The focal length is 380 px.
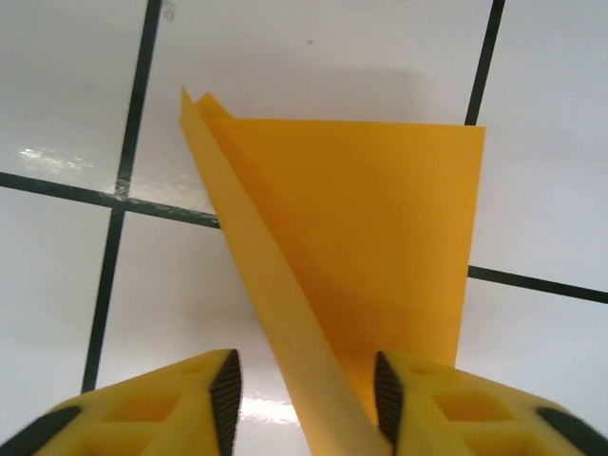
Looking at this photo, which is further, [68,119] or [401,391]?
[68,119]

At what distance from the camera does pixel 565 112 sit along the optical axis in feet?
0.400

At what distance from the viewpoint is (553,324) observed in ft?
0.425

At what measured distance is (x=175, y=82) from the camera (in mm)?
107

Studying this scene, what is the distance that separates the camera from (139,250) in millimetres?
111

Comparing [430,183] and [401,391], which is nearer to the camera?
[401,391]

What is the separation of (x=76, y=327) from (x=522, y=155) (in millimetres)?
149

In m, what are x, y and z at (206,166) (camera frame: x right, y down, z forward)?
(-0.027, -0.018, 0.108)

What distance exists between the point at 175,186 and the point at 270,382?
0.222 feet

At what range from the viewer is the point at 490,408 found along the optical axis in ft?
0.220

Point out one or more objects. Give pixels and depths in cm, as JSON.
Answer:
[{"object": "paper", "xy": [380, 218], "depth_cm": 11.4}]

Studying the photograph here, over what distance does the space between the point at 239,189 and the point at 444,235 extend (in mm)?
64

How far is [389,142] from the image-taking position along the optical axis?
112 millimetres

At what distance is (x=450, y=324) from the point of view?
121 mm

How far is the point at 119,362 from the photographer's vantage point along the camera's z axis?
0.373 feet

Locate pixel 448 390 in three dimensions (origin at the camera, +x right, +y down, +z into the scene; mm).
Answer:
(28, 30, 71)

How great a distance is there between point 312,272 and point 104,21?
0.092 meters
